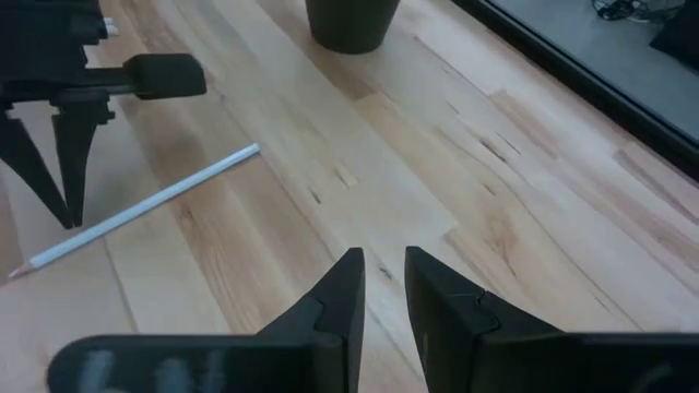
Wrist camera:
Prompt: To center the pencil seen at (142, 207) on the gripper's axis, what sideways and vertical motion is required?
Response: You'd move 158 mm to the left and 38 mm down.

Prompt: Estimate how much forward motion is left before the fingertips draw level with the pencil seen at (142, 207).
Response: 135 mm forward.

